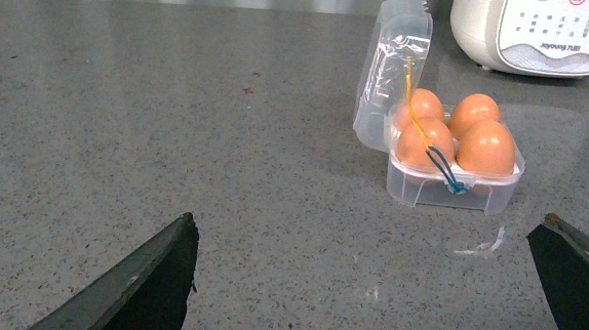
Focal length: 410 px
Q: Edge to edge, how wide is the egg @ <486, 147>? Tell me briefly.
A: Somewhere near 39 millimetres.
Q: Need depth of the egg @ <486, 147> from the camera. Tell me briefly.
A: The egg @ <486, 147> sits about 292 millimetres away.
